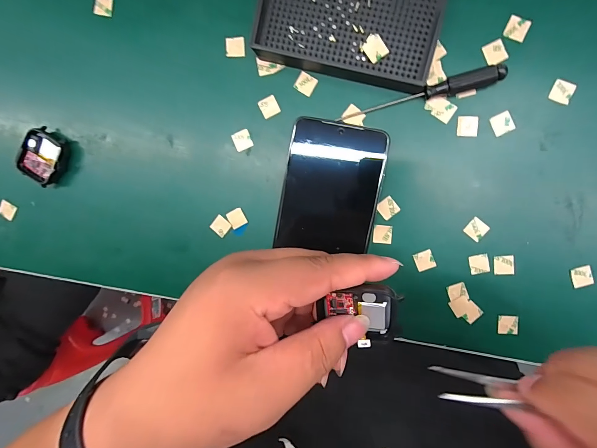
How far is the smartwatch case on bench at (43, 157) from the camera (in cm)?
27.9
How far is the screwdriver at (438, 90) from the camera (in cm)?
23.8
